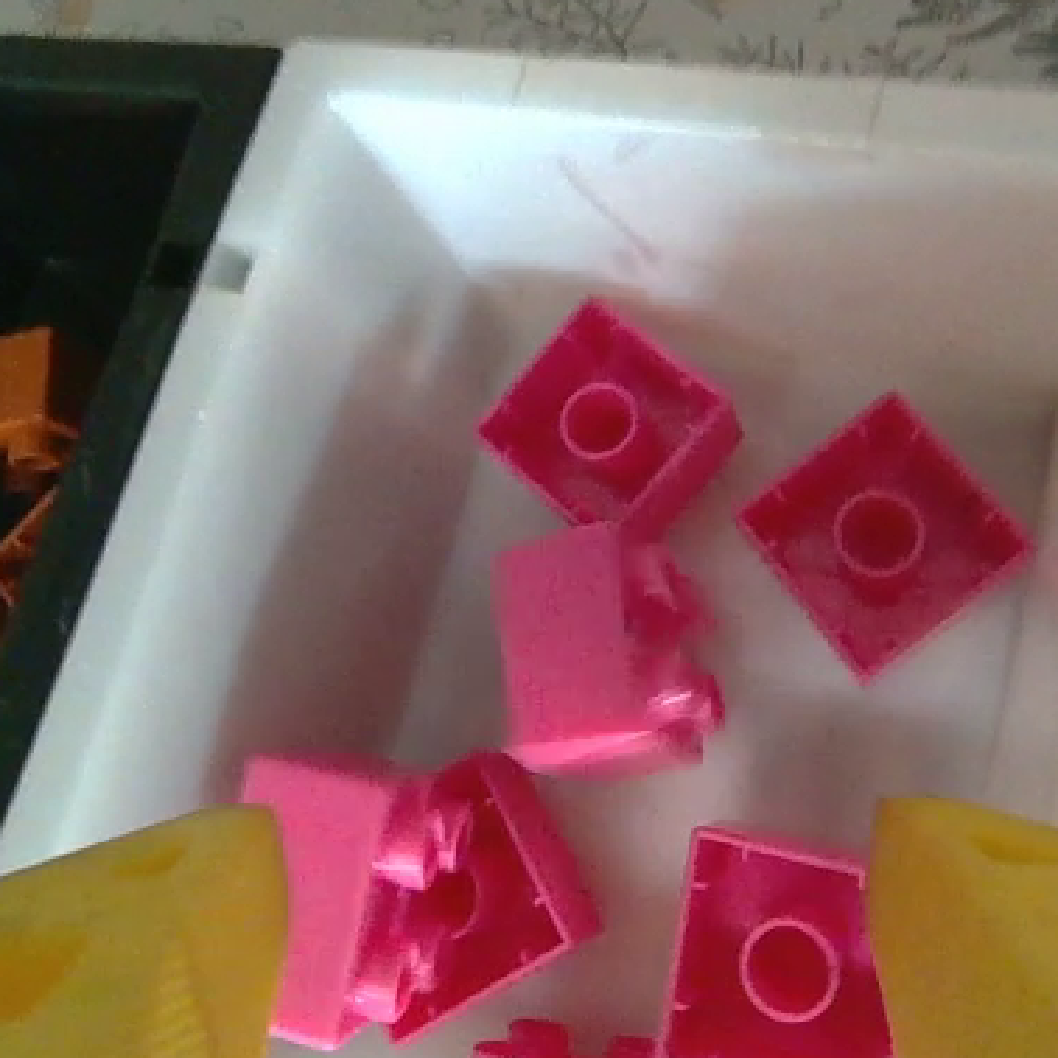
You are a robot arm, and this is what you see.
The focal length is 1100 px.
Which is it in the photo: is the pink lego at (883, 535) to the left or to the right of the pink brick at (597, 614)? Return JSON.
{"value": "right"}
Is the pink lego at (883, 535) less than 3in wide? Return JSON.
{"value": true}
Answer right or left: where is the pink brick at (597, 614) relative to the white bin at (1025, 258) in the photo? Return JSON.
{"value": "left"}
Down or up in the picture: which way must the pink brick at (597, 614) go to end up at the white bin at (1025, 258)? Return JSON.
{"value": "up"}
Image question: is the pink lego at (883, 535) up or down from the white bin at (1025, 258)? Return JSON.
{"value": "down"}
